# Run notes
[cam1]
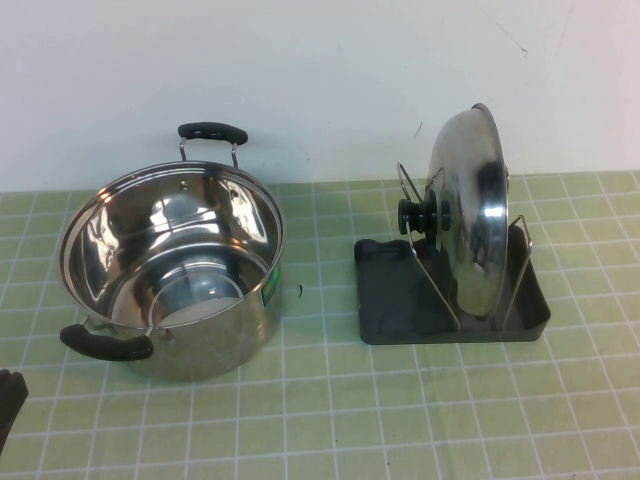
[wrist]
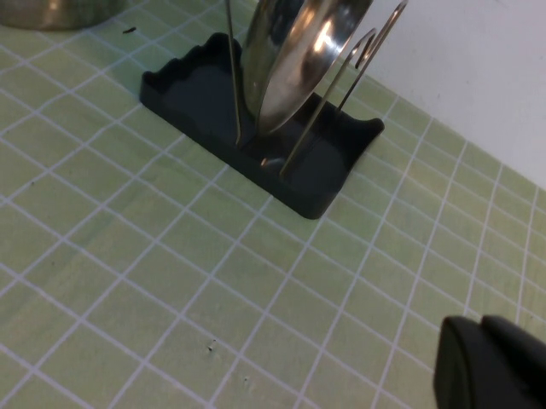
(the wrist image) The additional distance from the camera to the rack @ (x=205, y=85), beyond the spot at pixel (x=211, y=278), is 13.4 centimeters.
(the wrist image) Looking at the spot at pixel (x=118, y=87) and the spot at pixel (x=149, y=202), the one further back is the spot at pixel (x=118, y=87).
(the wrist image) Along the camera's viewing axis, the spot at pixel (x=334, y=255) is 44.3 centimeters out.
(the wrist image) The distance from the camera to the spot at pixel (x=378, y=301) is 43.0 centimeters.
